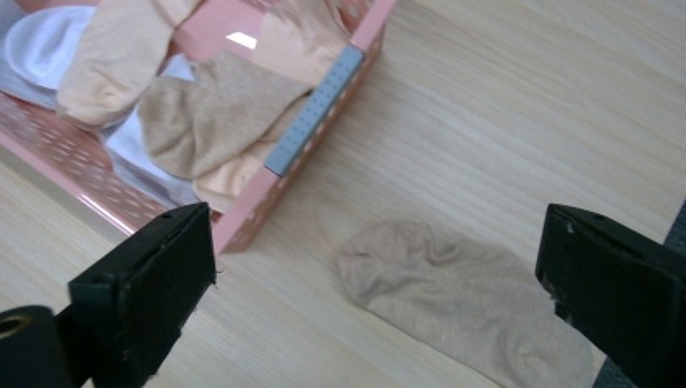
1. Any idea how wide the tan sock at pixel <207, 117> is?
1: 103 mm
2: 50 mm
1
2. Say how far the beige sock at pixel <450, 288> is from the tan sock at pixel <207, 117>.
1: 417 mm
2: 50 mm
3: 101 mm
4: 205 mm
4
